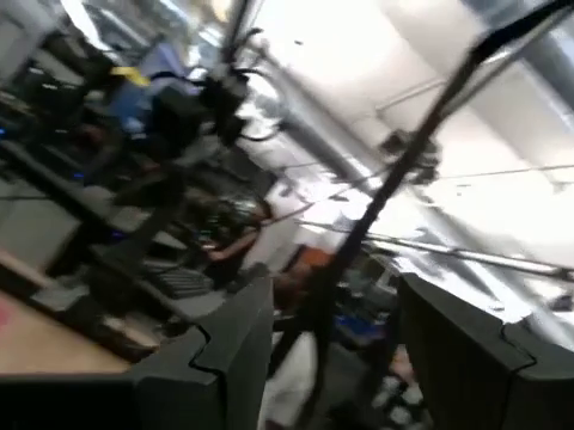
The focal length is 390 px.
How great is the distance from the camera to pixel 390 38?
3126 mm

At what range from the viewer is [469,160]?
148.08 inches

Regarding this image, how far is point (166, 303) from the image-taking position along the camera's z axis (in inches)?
40.46

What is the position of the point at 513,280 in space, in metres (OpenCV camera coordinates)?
(2.812, 0.809, 4.688)

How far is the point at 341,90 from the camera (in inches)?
163.16

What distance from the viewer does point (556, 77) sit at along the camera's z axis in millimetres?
2186

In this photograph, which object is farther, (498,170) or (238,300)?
(498,170)

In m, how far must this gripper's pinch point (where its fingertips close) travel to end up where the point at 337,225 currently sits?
5.294

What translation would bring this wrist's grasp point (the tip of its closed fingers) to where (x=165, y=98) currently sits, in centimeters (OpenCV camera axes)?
(-14.1, -14.3, 30.3)

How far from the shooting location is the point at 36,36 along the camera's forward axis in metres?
4.709

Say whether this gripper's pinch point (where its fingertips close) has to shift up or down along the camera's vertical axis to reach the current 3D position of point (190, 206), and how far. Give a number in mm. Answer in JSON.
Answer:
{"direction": "up", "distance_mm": 30}

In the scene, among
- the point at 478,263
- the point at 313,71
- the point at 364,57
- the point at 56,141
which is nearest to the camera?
the point at 56,141

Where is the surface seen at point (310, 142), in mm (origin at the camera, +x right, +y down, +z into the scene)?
(299, -912, 4902)

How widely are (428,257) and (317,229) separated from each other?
154.4 cm

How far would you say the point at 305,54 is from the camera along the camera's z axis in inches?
155.49

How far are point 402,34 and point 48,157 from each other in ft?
8.902

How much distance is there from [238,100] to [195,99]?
0.065 m

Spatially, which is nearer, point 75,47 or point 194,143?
point 194,143

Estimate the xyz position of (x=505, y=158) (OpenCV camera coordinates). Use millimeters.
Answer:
(1983, -515, 3448)

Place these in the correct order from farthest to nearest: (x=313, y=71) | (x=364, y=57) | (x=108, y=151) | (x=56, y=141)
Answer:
(x=313, y=71), (x=364, y=57), (x=56, y=141), (x=108, y=151)

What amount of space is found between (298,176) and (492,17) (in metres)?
3.247

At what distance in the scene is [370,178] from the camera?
4888 millimetres

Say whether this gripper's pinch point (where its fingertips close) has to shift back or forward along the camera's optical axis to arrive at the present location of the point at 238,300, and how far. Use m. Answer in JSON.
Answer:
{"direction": "back", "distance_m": 0.021}

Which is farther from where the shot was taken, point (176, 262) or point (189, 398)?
point (176, 262)

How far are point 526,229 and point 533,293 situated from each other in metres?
1.100

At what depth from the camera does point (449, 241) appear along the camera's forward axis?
4.833 meters

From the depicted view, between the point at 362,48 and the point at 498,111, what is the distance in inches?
49.41
